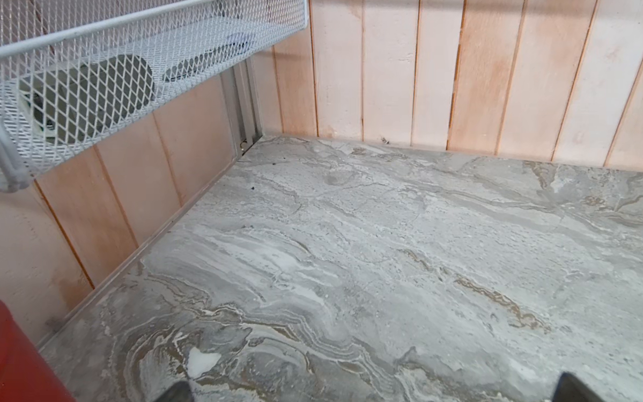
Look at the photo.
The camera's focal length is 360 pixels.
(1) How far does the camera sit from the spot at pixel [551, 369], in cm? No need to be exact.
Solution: Close to 21 cm.
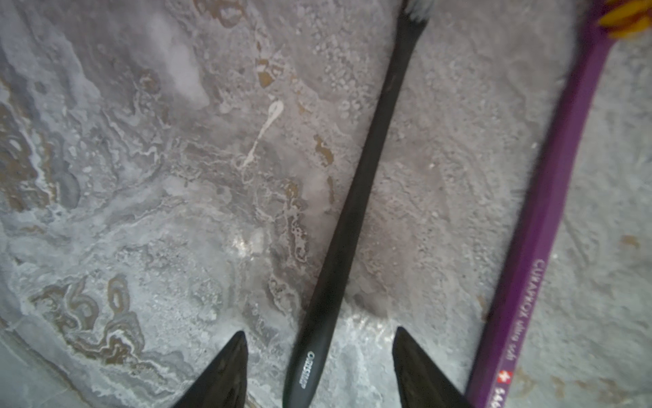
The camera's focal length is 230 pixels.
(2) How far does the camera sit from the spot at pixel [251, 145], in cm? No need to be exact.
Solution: Close to 9 cm.
